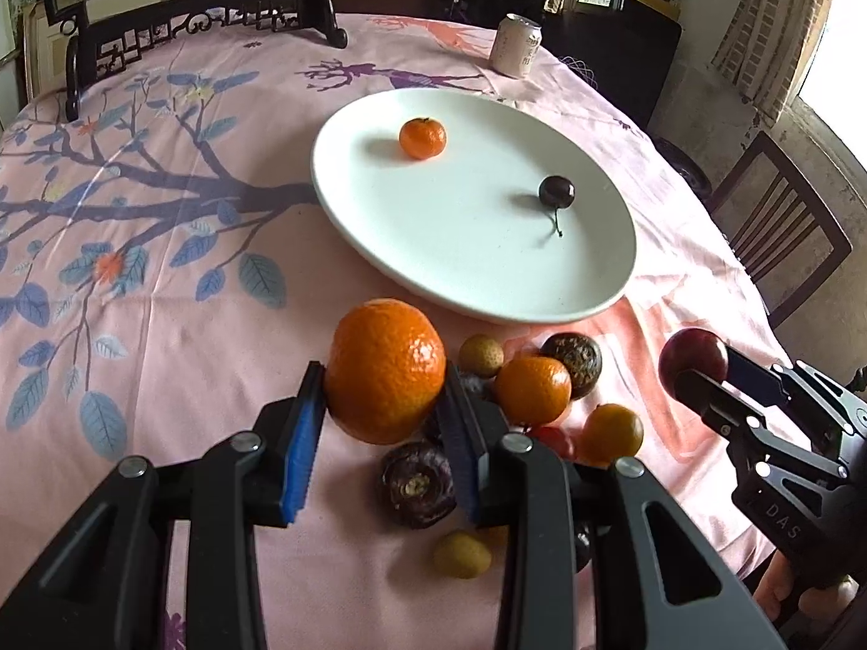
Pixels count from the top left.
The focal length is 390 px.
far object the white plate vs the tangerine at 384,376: the white plate
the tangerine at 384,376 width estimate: 3.2 centimeters
